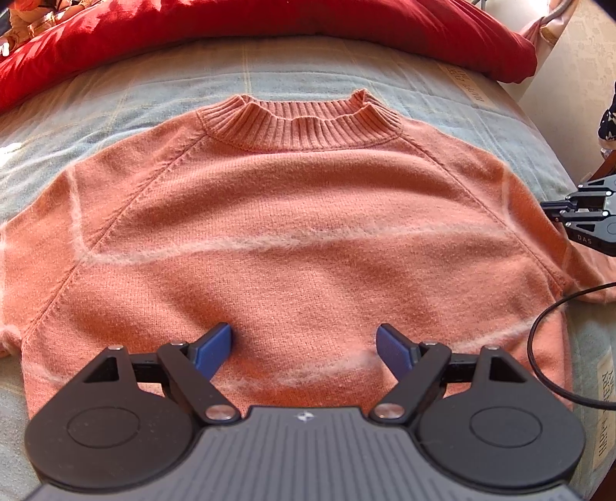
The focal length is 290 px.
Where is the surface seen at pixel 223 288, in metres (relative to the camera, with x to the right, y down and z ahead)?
(-0.049, 0.017, 0.168)

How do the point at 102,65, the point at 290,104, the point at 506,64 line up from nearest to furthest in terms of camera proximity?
the point at 290,104
the point at 102,65
the point at 506,64

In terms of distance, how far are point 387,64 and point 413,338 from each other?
1.373 feet

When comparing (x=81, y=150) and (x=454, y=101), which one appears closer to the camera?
(x=81, y=150)

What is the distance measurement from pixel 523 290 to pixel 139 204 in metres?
0.33

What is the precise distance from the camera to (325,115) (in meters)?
0.26

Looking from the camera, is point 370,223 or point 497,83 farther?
point 497,83

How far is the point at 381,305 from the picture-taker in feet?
0.58

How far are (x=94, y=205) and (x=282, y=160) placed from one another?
160 mm

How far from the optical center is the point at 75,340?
13.8 cm

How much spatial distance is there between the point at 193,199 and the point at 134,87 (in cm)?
24.3

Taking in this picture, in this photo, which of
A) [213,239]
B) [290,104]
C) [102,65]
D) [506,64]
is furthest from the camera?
[506,64]

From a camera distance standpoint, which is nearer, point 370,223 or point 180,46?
point 370,223

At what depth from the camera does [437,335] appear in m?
0.17

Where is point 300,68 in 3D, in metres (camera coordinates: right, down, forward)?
(-0.006, -0.249, 0.315)

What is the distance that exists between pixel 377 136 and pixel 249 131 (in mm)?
121

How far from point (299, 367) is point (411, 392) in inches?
3.67

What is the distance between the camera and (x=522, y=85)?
1137mm

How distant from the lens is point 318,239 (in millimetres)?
190

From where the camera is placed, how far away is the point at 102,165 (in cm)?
20.3

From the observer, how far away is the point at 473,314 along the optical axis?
183 mm

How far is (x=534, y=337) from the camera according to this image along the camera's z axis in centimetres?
18.4

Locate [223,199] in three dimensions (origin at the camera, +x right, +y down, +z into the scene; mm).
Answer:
(-59, -44, 199)
